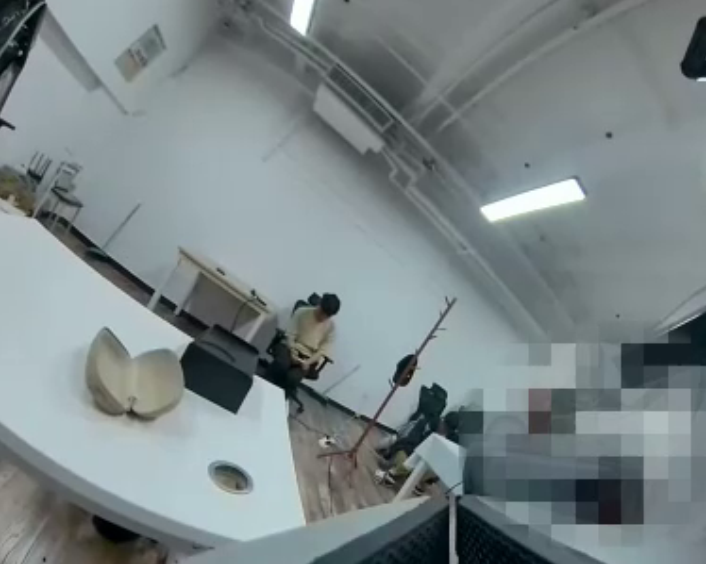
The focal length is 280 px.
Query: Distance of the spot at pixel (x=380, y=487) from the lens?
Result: 2.01 m.
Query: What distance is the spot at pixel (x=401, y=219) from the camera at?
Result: 3.80 m.
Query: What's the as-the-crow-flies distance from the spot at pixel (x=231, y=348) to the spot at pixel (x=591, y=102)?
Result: 2.86 m.
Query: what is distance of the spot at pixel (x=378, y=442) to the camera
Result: 3.08 m.
